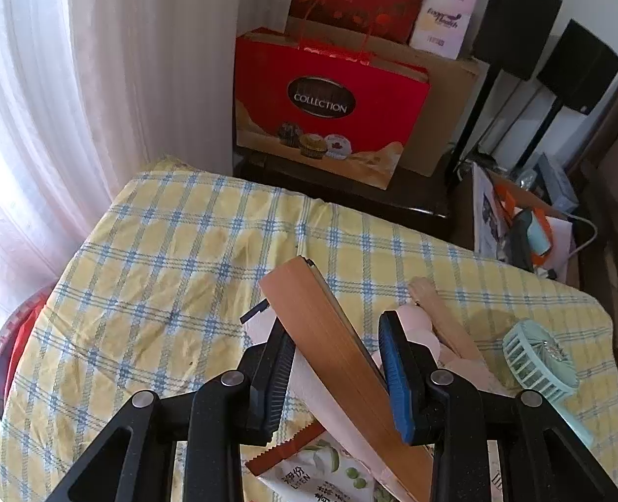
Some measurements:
**Question:** Farther one, the point at (265, 16) or the fan @ (541, 360)?
**Answer:** the point at (265, 16)

**Question:** Farther one, the point at (344, 25) or the point at (228, 192)?
**Answer:** the point at (344, 25)

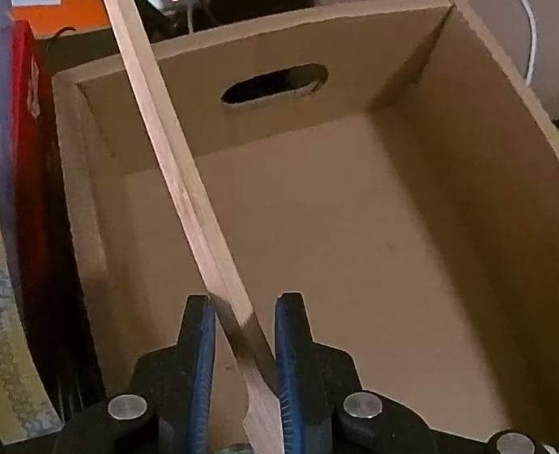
**Question:** Farther one, the point at (355, 159) or the long wooden handle @ (157, 116)?
**Answer:** the point at (355, 159)

**Question:** Farther one, the point at (72, 451) or the point at (392, 82)?
**Answer:** the point at (392, 82)

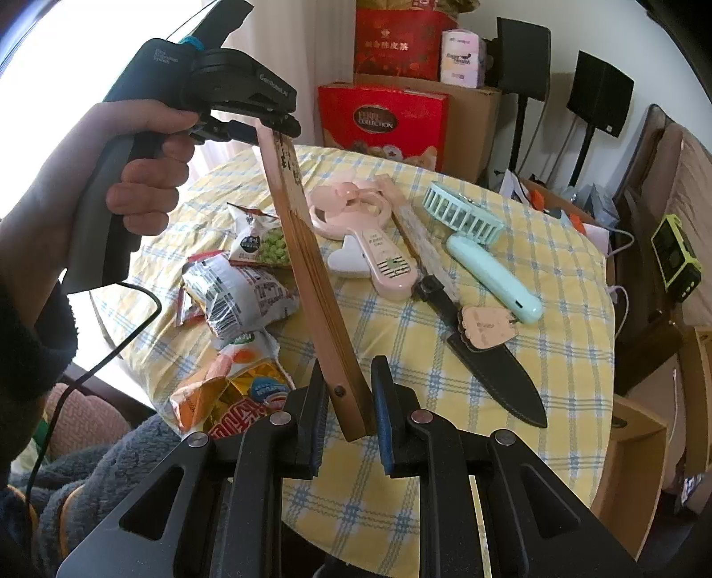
**Question:** Farther one, the pink hand fan @ (356, 209) or the black knife sheath @ (490, 365)?
**Answer:** the pink hand fan

**Question:** Farther one, the yellow checked table @ (556, 356) or the mint hand fan @ (471, 231)?
**Answer:** the mint hand fan

